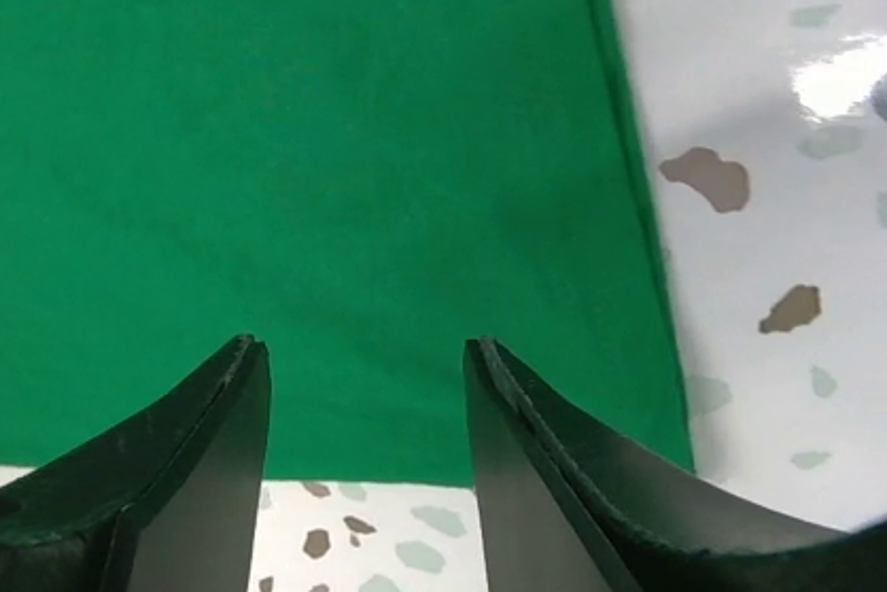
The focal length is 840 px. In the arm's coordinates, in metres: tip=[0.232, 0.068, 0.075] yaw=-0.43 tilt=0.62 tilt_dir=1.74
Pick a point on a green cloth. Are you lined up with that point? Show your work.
Green cloth: at (107, 51)
Going straight down, the gripper lands at: (465, 235)
Gap right in the image ≈ -0.099 m
Gap up in the image ≈ 0.040 m
Image right, in the arm's axes = (cos(yaw), sin(yaw)) = (cos(-0.43), sin(-0.43)) = (0.909, -0.417)
Image up, in the arm's axes = (-sin(yaw), cos(yaw)) = (0.417, 0.909)
Move = gap right × image right + gap up × image up = -0.099 × (0.909, -0.417) + 0.040 × (0.417, 0.909) = (-0.073, 0.078) m
Target = tip + move = (0.232, 0.068) + (-0.073, 0.078) = (0.159, 0.146) m
Distance to move = √((-0.073)² + 0.078²) = 0.107 m
Lined up (within 0.02 m)? 0.107 ≥ 0.02, so no
